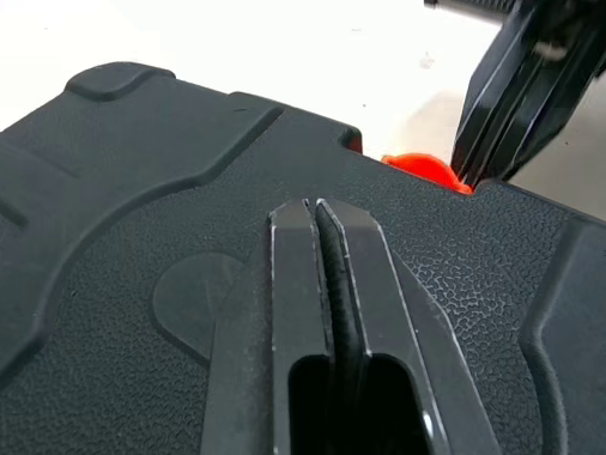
(1) How far from the camera would you say pixel (558, 270) is? Roughly is fine.
Solution: 11 cm
(2) Next: pixel (571, 284) or pixel (139, 85), which is closer to the camera?
Solution: pixel (571, 284)
(3) For this image, determine the depth of pixel (472, 323). Roughly is fine.
Solution: 10 cm
(4) Which is the more distant of pixel (22, 171) and pixel (183, 225)?
Solution: pixel (22, 171)
(5) What's the range from the camera to pixel (13, 149)? Roughly is fine.
Solution: 16 cm
